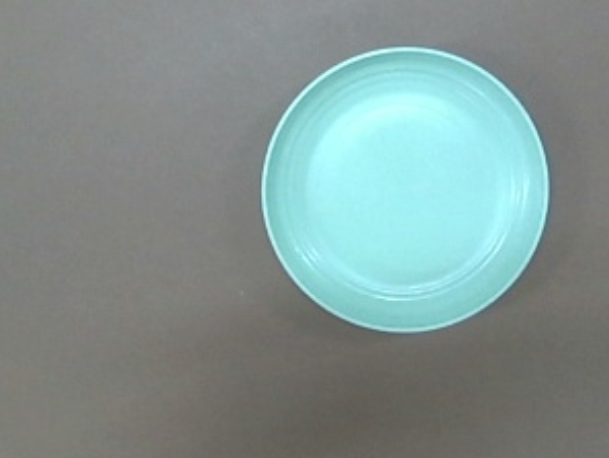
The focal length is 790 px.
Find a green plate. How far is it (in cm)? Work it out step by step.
Pixel: (403, 176)
Edge pixels: (304, 290), (506, 87)
Apparent size = √((506 - 304)² + (290 - 87)²) = 286 px
Actual size ≈ 19.7 cm
Distance from the camera = focal length × actual size / apparent size = 790 × 19.7 / 286 = 54.4 cm
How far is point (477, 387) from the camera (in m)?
0.580
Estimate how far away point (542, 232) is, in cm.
54.3
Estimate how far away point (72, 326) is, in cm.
58.3
